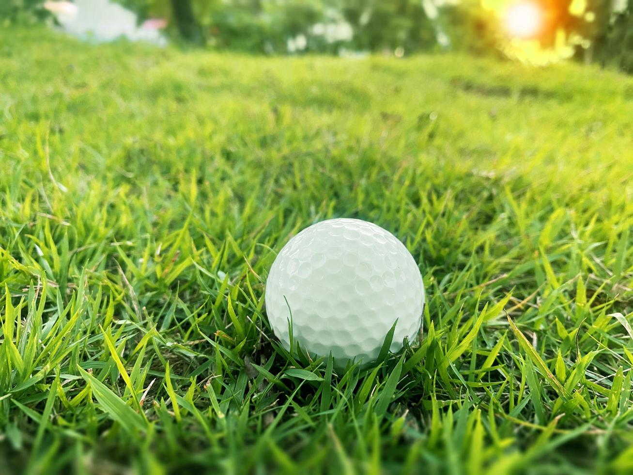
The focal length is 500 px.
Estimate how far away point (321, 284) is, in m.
0.134
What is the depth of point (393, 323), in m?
0.129
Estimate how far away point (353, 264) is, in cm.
13.6
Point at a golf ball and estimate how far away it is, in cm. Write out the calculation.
Pixel: (344, 291)
Opposite edges: (266, 288), (423, 293)
Span in the image = √((423 - 266)² + (293 - 288)²) = 157 px
Actual span ≈ 4.3 cm
Distance from the camera = focal length × actual span / span in the image = 500 × 4.3 / 157 = 13.7 cm
